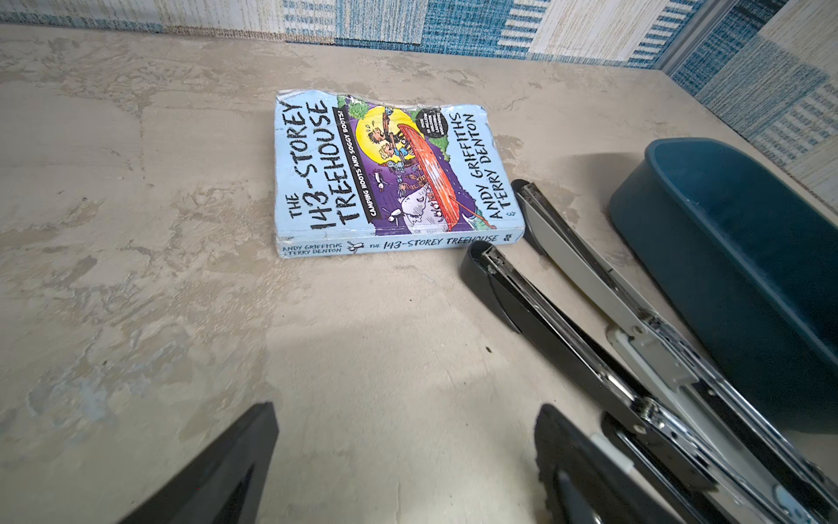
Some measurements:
If the book at (385,173) were picked up and set down at the long stapler at (563,320), it would have traveled across the image to the right.
Side of the gripper the tray at (726,253) is on (as seen in the image): right
The way the tray at (726,253) must go, vertically in the frame, to land at the book at (385,173) is up.
